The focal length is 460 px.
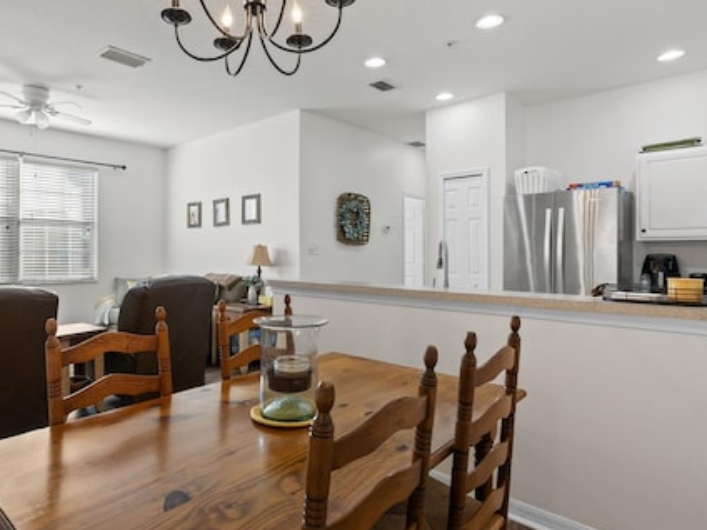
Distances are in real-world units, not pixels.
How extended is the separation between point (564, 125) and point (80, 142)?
585cm

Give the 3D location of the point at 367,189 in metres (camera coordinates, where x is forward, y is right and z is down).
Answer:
(6.07, 0.15, -0.99)

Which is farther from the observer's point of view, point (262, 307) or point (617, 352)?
point (262, 307)

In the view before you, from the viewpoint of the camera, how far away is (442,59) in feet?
12.5

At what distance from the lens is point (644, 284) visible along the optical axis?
4.26m

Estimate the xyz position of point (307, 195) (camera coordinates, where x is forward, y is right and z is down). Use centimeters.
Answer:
(517, -54, -78)

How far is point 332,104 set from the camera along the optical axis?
4.92 meters

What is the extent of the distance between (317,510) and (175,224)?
6572mm

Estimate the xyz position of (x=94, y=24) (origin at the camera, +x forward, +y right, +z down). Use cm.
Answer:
(298, -178, -165)

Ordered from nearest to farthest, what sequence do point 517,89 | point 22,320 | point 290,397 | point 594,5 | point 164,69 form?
point 290,397, point 22,320, point 594,5, point 164,69, point 517,89

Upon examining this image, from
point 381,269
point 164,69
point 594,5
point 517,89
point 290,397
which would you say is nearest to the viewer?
point 290,397

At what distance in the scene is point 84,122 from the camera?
197 inches

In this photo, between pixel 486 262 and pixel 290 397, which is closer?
pixel 290 397

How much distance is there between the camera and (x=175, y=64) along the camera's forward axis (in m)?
3.70

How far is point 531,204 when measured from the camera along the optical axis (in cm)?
445

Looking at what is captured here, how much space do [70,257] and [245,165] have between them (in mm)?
2663

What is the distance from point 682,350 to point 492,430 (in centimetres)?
103

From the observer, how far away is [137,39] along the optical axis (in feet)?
10.6

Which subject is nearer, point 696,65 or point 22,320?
point 22,320

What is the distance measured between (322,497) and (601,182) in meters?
4.57

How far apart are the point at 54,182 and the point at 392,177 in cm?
450

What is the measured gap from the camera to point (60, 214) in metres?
5.68

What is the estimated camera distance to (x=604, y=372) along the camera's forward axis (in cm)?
211
